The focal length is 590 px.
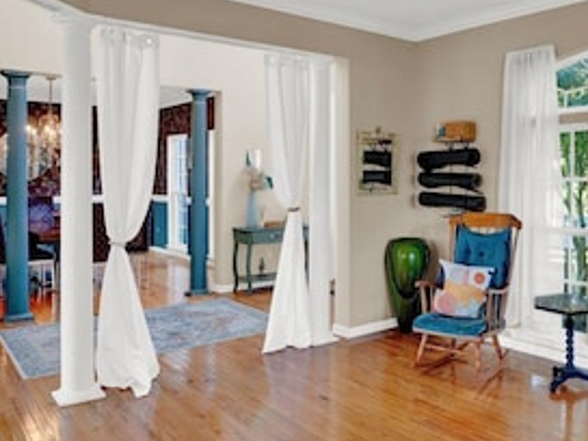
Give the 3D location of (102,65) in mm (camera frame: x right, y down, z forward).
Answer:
(-1209, -1036, 4207)

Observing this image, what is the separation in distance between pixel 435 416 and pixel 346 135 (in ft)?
8.61

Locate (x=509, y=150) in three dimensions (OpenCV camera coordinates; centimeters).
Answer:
(176, -57, 453)

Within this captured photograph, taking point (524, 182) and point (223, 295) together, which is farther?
point (223, 295)

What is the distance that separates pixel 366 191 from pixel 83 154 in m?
2.34

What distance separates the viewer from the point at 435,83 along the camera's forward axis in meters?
5.36

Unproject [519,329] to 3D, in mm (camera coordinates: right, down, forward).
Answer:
(1849, 892, 4593)

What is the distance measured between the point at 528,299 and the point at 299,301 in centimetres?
188

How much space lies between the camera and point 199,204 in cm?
757

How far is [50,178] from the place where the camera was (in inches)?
409

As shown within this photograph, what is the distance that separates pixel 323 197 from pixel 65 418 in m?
2.47

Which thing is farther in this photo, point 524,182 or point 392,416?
point 524,182

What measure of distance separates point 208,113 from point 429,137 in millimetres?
3910

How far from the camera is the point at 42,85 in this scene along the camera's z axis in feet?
30.5

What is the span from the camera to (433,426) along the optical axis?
133 inches

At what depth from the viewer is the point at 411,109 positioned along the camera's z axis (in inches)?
220

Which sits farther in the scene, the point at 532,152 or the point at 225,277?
the point at 225,277

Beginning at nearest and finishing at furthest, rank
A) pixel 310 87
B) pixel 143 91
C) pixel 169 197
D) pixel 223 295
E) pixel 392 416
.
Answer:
1. pixel 392 416
2. pixel 143 91
3. pixel 310 87
4. pixel 223 295
5. pixel 169 197

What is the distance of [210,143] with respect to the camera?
27.1ft

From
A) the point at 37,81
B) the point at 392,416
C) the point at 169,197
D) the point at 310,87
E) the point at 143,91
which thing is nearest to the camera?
the point at 392,416

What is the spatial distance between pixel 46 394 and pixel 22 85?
11.4 feet

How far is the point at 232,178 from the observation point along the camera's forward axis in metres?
7.84

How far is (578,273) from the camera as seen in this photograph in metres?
4.26
